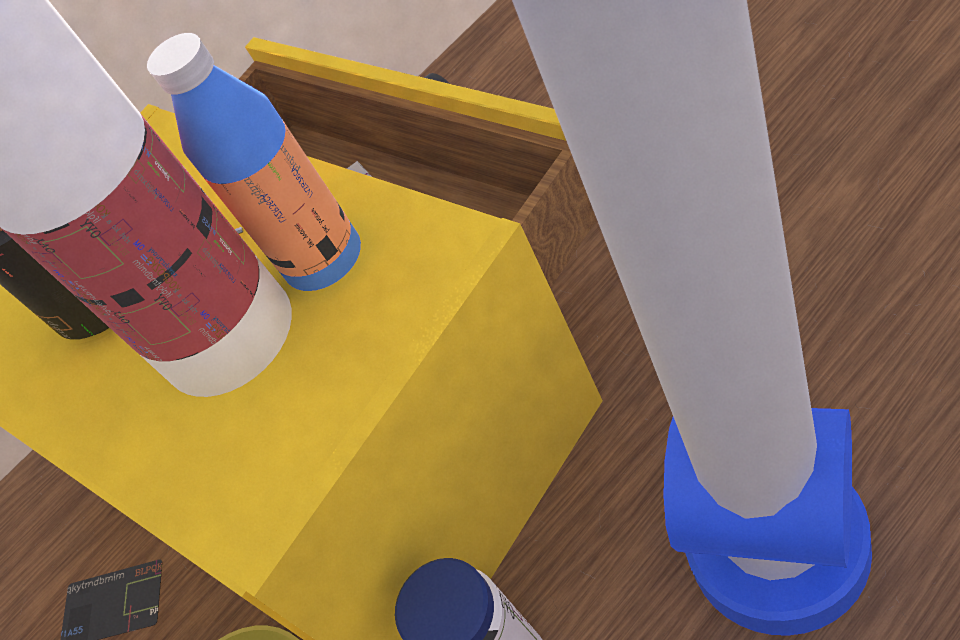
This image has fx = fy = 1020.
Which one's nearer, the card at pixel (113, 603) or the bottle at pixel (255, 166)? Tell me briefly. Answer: The bottle, it seems.
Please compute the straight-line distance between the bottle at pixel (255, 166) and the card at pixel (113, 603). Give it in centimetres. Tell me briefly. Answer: Roughly 43.2 cm in a straight line.
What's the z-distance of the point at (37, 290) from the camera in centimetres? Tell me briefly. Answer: Estimated at 61.7 cm.
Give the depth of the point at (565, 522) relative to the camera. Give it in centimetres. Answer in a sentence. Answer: The point at (565, 522) sits about 71.2 cm away.
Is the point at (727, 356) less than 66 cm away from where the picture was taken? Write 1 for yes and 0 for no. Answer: 1
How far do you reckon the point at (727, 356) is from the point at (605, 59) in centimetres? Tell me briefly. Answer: Around 16.4 cm.
